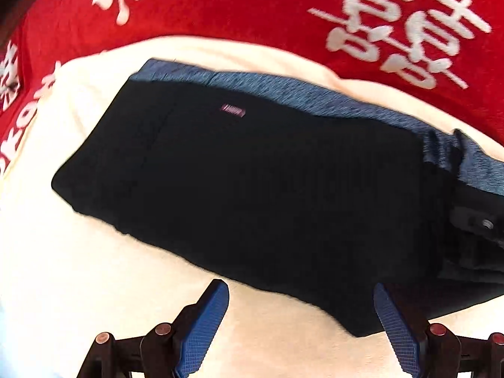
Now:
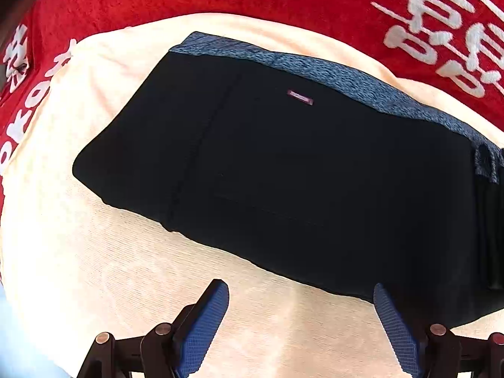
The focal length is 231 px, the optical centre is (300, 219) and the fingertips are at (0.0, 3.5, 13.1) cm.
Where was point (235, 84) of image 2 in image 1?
[175, 105]
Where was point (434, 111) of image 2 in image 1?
[372, 108]
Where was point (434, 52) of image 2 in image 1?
[376, 48]
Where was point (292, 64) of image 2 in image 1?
[225, 81]
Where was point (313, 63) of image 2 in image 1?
[245, 77]
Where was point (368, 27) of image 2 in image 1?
[309, 33]
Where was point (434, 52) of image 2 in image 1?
[375, 48]
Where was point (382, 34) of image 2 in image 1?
[323, 39]
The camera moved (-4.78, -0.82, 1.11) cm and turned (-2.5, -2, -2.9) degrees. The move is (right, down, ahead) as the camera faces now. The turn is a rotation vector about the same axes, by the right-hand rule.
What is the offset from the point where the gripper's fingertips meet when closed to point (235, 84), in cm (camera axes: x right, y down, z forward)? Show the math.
Same point in image 1: (175, 105)
Lens distortion: too large to triangulate
Depth by eye ≈ 15.2 cm
Right of the camera ≈ -5.1 cm
Down from the camera ≈ -10.5 cm
Offset = (right, down, depth) − fingertips = (-5.1, -10.5, 15.2) − (0.0, 3.5, 13.1) = (-5.1, -14.0, 2.1) cm
Would the fingertips close on that exact spot? no
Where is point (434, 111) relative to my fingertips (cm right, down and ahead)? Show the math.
Same point in image 1: (372, 108)
Lens distortion: too large to triangulate
Depth by eye ≈ 18.1 cm
Right of the camera ≈ 13.3 cm
Down from the camera ≈ -10.6 cm
Offset = (right, down, depth) − fingertips = (13.3, -10.6, 18.1) − (0.0, 3.5, 13.1) = (13.3, -14.1, 5.0) cm
Would the fingertips close on that exact spot? no
